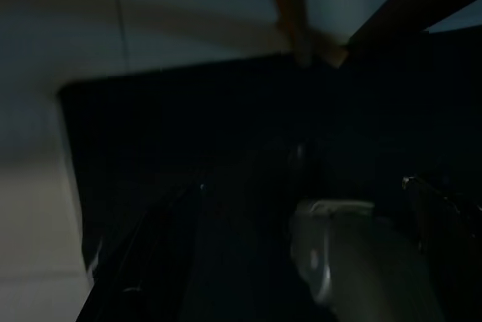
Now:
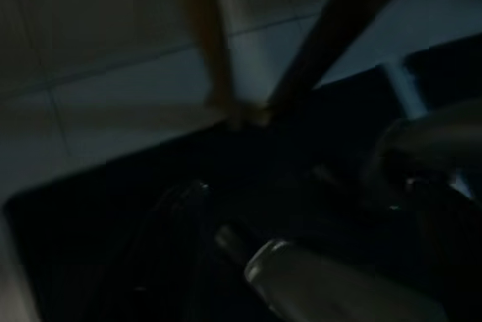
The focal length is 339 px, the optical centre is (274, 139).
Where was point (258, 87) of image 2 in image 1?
[345, 17]
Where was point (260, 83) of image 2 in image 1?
[348, 13]
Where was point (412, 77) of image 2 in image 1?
out of view
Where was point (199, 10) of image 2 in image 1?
out of view
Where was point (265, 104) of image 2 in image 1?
[347, 41]
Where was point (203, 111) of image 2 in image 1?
[272, 34]
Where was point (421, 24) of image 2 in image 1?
out of view
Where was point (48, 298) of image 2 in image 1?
[89, 187]
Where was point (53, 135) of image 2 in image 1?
[111, 27]
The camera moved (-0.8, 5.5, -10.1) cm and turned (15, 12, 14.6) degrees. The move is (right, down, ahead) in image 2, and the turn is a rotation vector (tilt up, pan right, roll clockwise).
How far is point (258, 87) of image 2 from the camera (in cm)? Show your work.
Match in image 1: (345, 17)
Lens distortion: small
Without the rotation = (345, 17) rotated by (-15, -12, -14.6) degrees = (252, 107)
Parallax in y = 107 - 87 = 20 px
Pixels from centre = 107 - 139 = -32 px
Depth = (focal length * move down - pixels from centre * move ahead) / parallax = (339 * 5.5 - (-32) * (-10.1)) / 20 = (1864.5 - 323.2) / 20 = 1541.3 / 20 = 77.1 cm
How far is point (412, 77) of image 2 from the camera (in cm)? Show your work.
Match in image 1: out of view, so can't triangulate
Estimated depth ~ 85.6 cm
